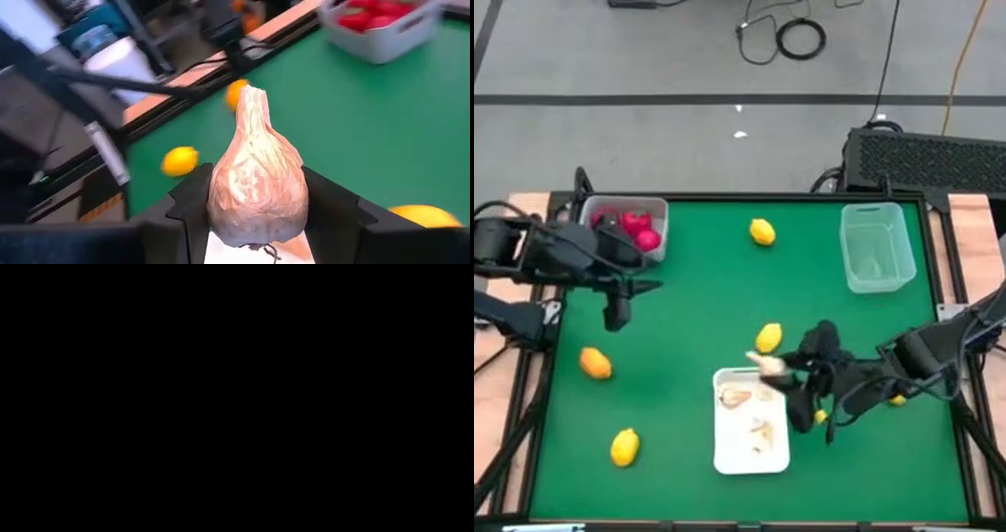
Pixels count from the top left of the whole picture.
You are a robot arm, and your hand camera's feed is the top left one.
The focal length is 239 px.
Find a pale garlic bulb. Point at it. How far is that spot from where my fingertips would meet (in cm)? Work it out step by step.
Where the fingertips would meet: pixel (259, 173), depth: about 10.9 cm
Pale garlic bulb: pixel (257, 184), depth: about 8.4 cm
Forward = object depth - fingertip depth = 8.4 - 10.9 = -2.5 cm
Right of the fingertips: about -0.3 cm
Down from the fingertips: about 0.0 cm
Straight-line distance = sqrt(forward^2 + right^2 + down^2) = sqrt((-2.5)^2 + (-0.3)^2 + 0.0^2) = 2.5 cm
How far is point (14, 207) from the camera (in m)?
0.575
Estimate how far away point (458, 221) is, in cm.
26.2
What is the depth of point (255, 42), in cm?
63.3
